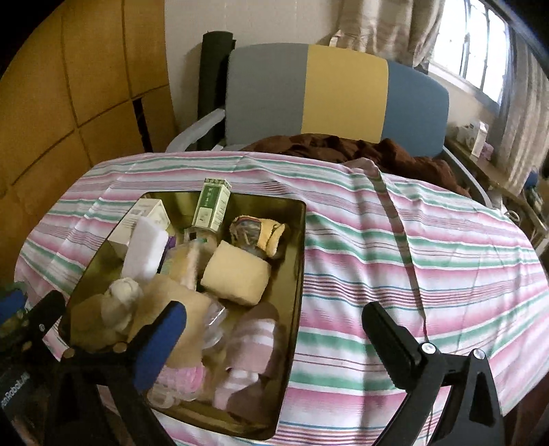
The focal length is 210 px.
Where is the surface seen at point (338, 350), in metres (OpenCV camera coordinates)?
(0.069, 0.117, 0.194)

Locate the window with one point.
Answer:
(480, 51)

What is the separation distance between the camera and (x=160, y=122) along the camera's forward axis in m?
1.011

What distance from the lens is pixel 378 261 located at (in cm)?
27.3

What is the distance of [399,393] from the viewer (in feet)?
0.499

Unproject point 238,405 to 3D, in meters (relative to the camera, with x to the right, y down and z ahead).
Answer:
(-0.030, 0.144, 0.140)

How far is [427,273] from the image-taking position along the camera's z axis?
0.259 metres

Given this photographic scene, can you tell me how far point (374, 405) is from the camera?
0.151 m

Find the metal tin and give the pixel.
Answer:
[294,274]

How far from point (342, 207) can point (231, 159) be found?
273 millimetres

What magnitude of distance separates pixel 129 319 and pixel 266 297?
154mm

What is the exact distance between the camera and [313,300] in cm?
23.4

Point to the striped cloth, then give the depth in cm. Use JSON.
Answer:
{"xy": [411, 274], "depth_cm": 25.7}

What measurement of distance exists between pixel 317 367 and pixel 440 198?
49.5 cm

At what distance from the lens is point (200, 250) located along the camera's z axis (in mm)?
243

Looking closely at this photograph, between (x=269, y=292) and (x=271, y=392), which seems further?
(x=269, y=292)

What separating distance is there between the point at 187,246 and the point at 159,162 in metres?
0.382

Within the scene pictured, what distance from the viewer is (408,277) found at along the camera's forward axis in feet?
0.834
